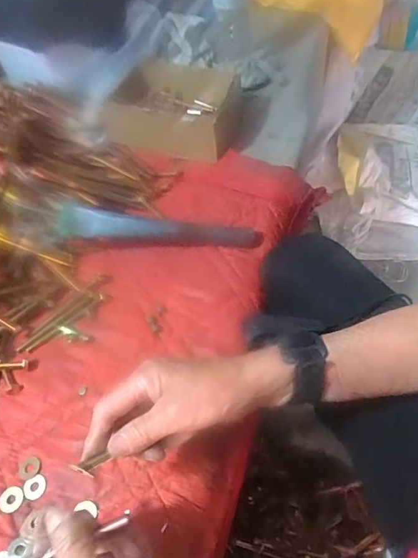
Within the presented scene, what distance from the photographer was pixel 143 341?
0.469 meters

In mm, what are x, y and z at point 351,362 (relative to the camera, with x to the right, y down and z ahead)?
(111, 65, 323)

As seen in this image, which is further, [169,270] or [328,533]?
[328,533]

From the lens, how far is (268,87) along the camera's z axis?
31.80 inches

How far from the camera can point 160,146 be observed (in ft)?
2.233

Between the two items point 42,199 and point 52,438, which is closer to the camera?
point 52,438

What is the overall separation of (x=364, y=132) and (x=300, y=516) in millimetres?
1115

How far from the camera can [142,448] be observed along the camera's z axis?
0.308m

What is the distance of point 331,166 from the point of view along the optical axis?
1.195 metres

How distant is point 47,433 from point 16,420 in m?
0.039

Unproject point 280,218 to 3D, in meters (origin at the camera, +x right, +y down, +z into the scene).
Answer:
(0.096, -0.080, 0.577)

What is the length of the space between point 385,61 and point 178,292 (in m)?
1.207

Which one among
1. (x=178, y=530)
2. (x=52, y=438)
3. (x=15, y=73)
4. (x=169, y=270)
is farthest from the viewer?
(x=15, y=73)

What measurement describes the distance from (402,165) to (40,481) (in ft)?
3.805

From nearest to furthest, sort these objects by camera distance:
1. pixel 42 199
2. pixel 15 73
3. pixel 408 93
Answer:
pixel 42 199 → pixel 15 73 → pixel 408 93

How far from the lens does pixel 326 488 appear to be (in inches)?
27.40

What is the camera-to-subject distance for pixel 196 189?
24.41 inches

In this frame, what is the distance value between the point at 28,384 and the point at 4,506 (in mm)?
122

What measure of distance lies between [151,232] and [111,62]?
0.369m

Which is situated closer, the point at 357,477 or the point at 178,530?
the point at 178,530

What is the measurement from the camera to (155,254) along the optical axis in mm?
546

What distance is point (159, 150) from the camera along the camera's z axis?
68.0cm

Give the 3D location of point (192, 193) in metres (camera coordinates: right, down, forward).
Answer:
(-0.023, -0.118, 0.617)
